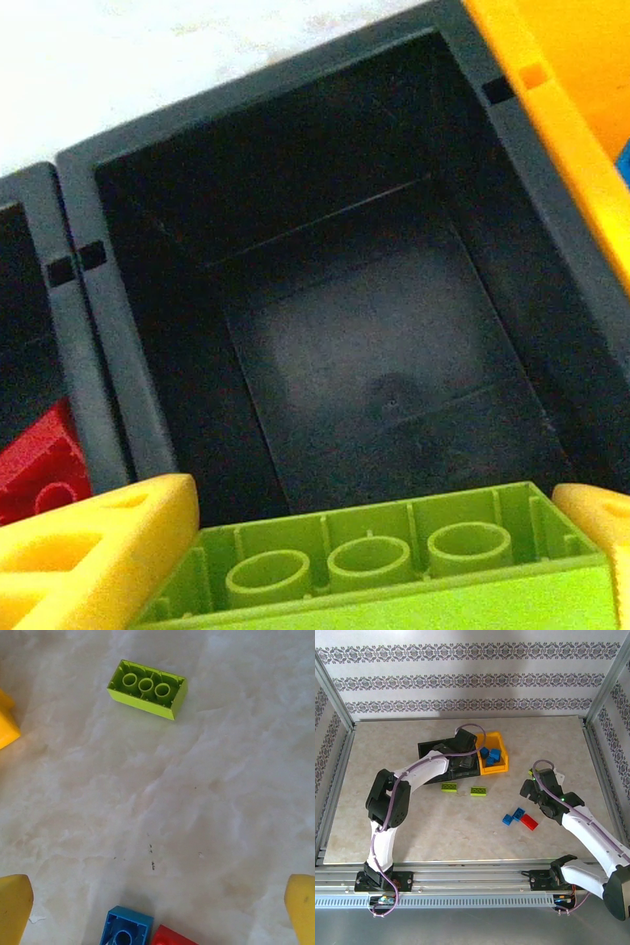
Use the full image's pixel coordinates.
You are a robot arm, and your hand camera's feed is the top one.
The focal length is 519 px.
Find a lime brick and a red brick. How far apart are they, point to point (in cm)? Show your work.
Lime brick: pixel (383, 583), depth ≈ 7.1 cm
Red brick: pixel (34, 474), depth ≈ 15.6 cm
Difference in the image plane ≈ 10.5 cm
Depth difference = 15.6 - 7.1 = 8.5 cm
Total distance = √(difference in the image plane² + depth difference²) = √(10.5² + 8.5²) = 13.5 cm
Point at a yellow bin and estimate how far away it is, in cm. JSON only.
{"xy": [593, 173], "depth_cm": 12.3}
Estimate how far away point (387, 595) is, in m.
0.066
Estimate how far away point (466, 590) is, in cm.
6.5
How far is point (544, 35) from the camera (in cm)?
15.6
